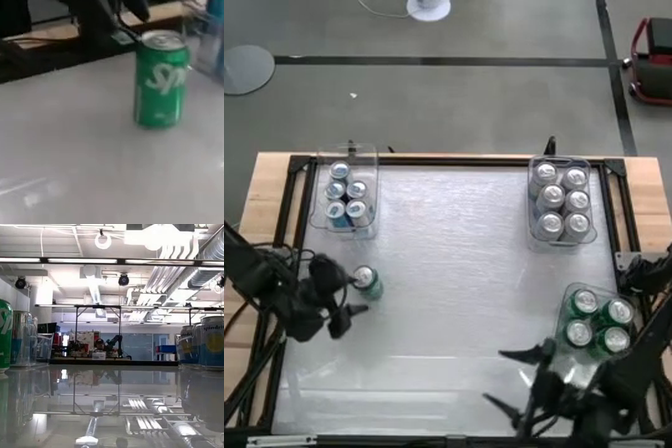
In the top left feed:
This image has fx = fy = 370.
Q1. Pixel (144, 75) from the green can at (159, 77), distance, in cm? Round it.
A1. Best guess: 2 centimeters.

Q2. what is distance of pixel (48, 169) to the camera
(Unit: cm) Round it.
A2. It's about 45 centimeters away.

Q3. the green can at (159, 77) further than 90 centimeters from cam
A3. No

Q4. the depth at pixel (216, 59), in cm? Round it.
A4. Looks like 62 centimeters.

